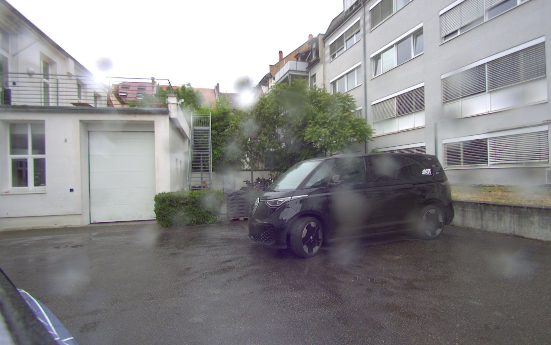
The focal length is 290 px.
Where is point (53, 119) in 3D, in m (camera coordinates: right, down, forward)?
(-7.41, -1.71, 9.75)

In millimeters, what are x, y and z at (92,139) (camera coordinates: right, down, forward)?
(-6643, -1143, 10645)

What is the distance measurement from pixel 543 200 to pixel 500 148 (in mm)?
6261

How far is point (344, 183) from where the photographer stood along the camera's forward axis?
216 inches

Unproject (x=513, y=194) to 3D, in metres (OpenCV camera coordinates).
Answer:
(7.05, 0.64, 8.34)

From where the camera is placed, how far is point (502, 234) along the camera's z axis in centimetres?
635

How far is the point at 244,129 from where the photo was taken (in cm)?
1690

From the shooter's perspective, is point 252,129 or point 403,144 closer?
point 403,144

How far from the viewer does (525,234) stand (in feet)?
19.6

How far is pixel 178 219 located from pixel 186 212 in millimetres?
301

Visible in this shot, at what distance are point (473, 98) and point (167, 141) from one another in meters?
13.0

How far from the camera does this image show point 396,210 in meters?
5.80

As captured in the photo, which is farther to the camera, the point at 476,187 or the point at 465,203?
the point at 476,187

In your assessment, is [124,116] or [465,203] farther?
[124,116]

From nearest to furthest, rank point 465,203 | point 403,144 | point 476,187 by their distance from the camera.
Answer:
point 465,203 < point 476,187 < point 403,144

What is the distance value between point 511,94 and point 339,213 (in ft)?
34.8

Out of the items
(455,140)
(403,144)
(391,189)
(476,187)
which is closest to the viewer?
(391,189)

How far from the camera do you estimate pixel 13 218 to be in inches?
374

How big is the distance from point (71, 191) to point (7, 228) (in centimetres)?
217

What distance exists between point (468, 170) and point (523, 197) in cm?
606

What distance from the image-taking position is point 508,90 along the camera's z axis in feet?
37.0

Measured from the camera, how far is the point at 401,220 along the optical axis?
5.80 metres

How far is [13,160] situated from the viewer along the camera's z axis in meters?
10.2
